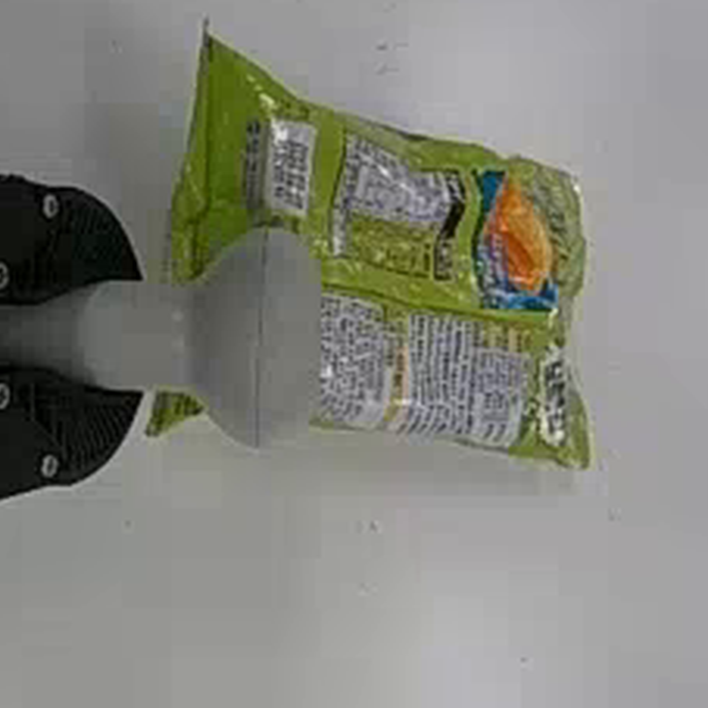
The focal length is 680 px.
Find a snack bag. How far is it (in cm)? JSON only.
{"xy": [438, 223], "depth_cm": 31.0}
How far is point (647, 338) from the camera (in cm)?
43.8
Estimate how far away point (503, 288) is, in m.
0.326
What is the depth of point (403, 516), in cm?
33.6
